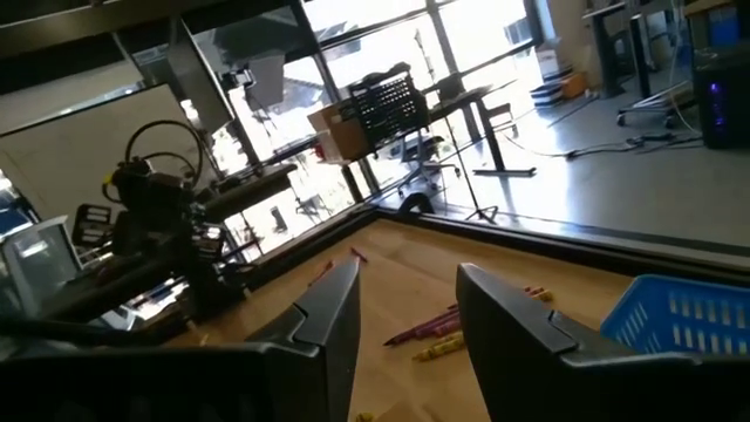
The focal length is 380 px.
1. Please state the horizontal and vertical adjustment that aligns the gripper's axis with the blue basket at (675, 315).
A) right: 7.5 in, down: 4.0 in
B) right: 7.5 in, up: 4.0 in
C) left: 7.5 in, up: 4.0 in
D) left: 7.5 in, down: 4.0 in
A
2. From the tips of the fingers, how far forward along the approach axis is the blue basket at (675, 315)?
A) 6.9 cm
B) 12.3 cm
B
